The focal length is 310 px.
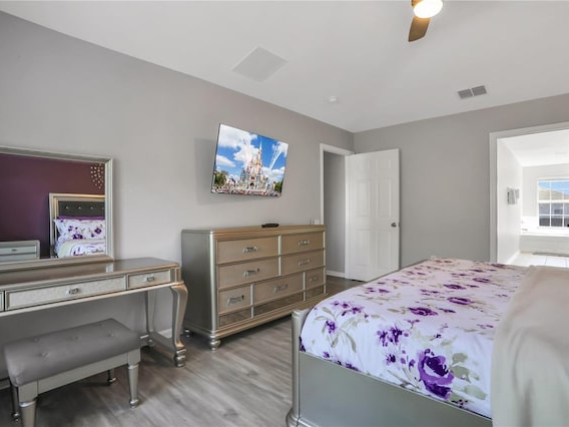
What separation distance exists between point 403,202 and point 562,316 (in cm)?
384

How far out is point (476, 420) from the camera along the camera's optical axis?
1117 mm

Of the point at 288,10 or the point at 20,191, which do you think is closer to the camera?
the point at 20,191

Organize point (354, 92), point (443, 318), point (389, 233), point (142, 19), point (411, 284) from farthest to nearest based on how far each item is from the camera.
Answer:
point (389, 233)
point (354, 92)
point (142, 19)
point (411, 284)
point (443, 318)

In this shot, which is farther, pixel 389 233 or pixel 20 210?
pixel 389 233

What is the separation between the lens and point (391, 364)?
4.29 feet

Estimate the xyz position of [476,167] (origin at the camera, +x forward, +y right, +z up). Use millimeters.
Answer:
(4348, 2633, 626)

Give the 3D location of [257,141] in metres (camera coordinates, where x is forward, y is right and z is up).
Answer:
(3.43, -0.30, 0.79)

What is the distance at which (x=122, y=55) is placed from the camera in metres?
2.63

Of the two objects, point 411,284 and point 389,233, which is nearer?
point 411,284

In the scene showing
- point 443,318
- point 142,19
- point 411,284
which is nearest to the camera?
point 443,318

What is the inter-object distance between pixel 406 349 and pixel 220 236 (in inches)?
71.2

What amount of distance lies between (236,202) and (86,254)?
162 cm

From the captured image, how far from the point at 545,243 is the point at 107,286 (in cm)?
1025

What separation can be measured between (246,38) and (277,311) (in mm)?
2682

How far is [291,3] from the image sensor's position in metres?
2.58

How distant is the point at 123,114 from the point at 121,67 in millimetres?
404

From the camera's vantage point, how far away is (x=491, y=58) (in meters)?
3.41

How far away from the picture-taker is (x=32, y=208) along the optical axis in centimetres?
215

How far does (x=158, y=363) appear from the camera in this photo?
2.43m

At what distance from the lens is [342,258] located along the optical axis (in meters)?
5.52

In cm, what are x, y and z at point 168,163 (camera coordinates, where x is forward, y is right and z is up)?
(293, -111, 47)

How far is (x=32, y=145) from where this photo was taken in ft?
7.09
